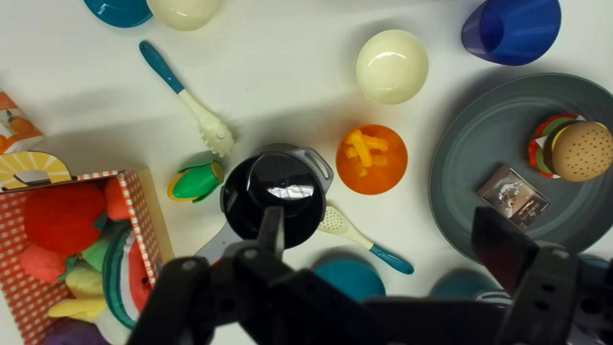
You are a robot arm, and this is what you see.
Distance of the watermelon slice at (134,278) relative to the blue cup at (522,34)?
Options: 0.495 meters | 0.951 meters
0.495 meters
What's farther from the viewpoint: the pot at (301,217) or the blue cup at (522,34)?
Options: the pot | the blue cup
the pot
I'd like the distance from the camera to the plate at (459,158).
Options: 0.211 meters | 0.450 meters | 0.099 meters
0.450 meters
I want to know how far the cream bowl at (392,69) is from the camera.
Options: 0.164 meters | 0.260 meters | 0.413 meters | 0.655 meters
0.413 meters
What's the depth of the red-checked basket at (138,216) in this frame?
Options: 0.219 meters | 0.392 meters
0.392 meters
From the camera, how far is the toy burger at (582,150)?
Options: 0.760 meters | 0.378 meters | 1.527 meters | 3.068 meters
0.378 meters
Estimate how far the orange cup at (383,182) lies from the toy burger at (582,150) in the physical scene.
Options: 0.214 meters | 0.130 meters
0.214 meters
Tell me how far into the scene the bench at (287,62) sits, measured from the camera.
Options: 0.229 meters | 0.426 meters
0.426 meters
